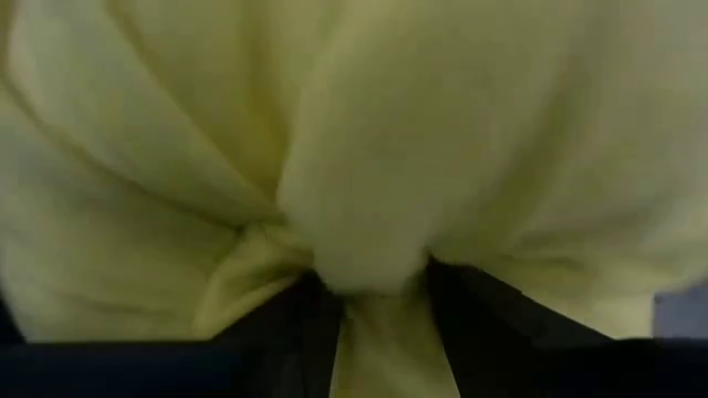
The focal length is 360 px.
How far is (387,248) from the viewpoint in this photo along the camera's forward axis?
0.09 m

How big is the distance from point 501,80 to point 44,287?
120mm

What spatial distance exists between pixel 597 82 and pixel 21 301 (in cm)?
14.9

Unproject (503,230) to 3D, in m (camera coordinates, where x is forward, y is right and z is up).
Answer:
(0.090, 0.037, -0.007)

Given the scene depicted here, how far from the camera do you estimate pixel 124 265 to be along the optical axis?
9.0cm

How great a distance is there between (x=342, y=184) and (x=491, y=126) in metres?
0.04

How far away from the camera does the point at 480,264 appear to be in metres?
0.10

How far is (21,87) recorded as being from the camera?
2.89 inches

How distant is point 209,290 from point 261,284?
0.050 feet

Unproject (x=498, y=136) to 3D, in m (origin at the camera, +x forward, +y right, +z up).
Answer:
(0.080, 0.032, 0.015)

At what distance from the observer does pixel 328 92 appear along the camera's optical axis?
7.3 centimetres

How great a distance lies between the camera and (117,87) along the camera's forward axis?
0.241 ft

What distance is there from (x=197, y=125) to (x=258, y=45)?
2.2 centimetres

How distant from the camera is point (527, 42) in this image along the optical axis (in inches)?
2.87

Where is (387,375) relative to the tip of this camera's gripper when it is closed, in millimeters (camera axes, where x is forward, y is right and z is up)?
(-10, -1, -29)

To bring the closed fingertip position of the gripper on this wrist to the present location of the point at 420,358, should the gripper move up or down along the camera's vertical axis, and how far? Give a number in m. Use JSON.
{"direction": "down", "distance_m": 0.024}

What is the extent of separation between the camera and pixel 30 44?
0.230ft

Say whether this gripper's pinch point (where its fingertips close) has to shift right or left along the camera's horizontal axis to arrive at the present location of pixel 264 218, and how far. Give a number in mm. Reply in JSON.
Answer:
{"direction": "left", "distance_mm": 33}

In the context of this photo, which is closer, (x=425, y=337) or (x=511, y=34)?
(x=511, y=34)

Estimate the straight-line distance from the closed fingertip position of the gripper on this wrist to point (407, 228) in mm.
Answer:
28

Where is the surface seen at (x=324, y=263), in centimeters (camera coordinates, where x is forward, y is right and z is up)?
(8.8, -0.8, -1.5)

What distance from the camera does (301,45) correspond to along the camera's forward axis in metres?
0.07

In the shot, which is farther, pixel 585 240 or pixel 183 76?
pixel 585 240

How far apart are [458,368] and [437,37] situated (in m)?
0.07

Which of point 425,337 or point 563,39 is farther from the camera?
point 425,337
